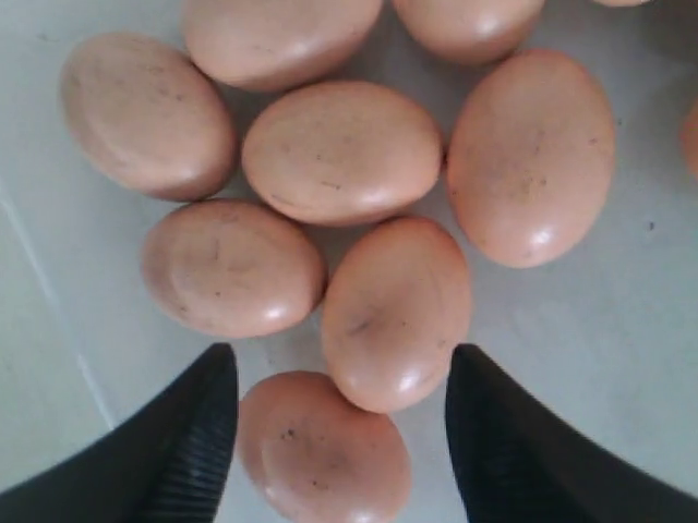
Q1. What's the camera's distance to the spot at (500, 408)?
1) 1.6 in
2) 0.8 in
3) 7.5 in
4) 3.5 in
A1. 4

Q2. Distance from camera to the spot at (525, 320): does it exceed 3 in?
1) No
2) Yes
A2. 2

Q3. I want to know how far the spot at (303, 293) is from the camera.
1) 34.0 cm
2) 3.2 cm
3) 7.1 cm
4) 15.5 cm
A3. 4

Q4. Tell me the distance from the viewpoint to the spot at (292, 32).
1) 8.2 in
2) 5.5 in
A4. 2

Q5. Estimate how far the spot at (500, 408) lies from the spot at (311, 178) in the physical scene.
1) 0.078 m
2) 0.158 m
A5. 1

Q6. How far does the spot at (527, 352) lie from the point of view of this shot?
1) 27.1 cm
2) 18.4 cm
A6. 2

